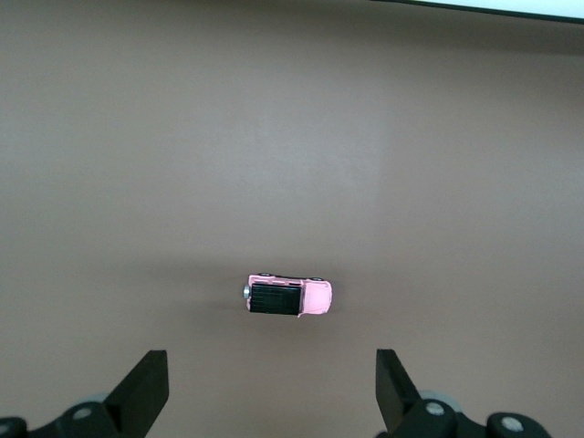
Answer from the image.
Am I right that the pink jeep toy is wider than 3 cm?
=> Yes.
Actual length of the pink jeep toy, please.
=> Approximately 13 cm.
